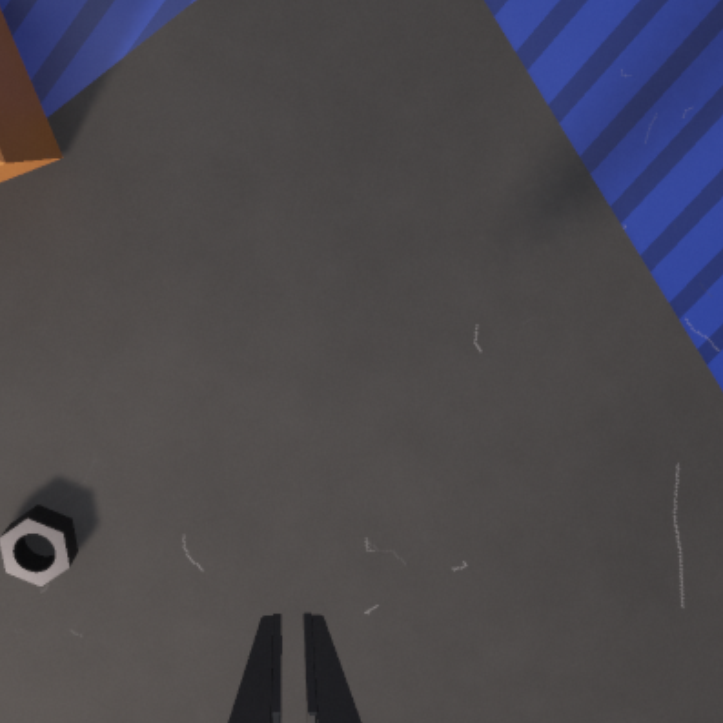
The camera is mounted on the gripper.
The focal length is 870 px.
- What's the fingertip-to-target distance if the target is the point at (689,694), in centimeters?
= 16.0
- Please report the distance between the fingertips and the nut. Use centimeters.
= 11.0
